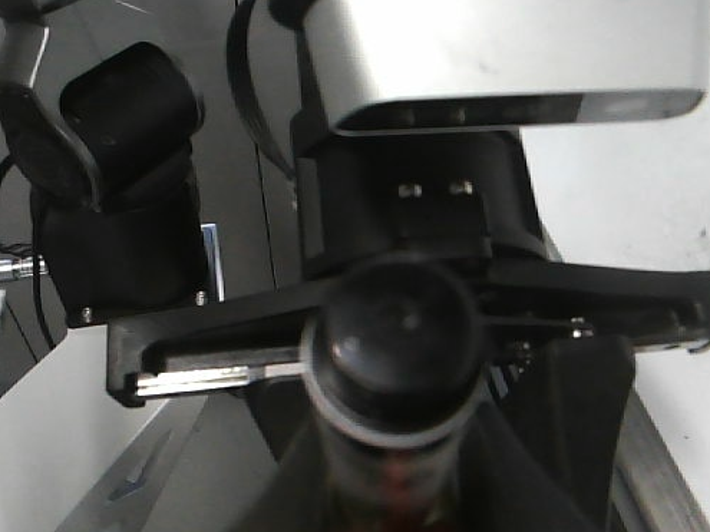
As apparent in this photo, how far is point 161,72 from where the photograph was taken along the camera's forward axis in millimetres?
388

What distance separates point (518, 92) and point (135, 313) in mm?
387

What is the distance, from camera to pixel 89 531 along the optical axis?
1.483 ft

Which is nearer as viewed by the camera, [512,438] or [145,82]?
[512,438]

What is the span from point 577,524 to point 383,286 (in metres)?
0.04

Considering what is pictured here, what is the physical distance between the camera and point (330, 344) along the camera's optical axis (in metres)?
0.07

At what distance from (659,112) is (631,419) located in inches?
7.34

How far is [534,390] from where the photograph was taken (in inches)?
6.48

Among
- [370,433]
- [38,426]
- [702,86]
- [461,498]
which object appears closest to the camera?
[370,433]

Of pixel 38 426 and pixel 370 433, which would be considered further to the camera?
pixel 38 426

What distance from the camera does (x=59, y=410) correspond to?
44.0 cm

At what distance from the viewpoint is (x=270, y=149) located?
247 mm

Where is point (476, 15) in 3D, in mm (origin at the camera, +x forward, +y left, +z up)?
(115, -20, 41)

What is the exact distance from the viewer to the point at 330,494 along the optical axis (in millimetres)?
94

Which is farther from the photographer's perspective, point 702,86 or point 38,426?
point 38,426

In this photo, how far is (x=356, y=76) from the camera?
0.389 feet

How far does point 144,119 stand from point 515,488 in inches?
13.39

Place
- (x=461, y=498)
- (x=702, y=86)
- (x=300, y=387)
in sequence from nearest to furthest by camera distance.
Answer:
1. (x=461, y=498)
2. (x=702, y=86)
3. (x=300, y=387)

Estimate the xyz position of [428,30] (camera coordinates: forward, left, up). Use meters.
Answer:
(0.115, -0.012, 0.039)

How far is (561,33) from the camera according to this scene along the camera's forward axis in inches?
4.52

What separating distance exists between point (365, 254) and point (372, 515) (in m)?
0.08

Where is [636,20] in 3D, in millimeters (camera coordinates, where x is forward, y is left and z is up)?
(116, -47, 41)

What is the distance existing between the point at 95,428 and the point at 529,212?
1.142 feet
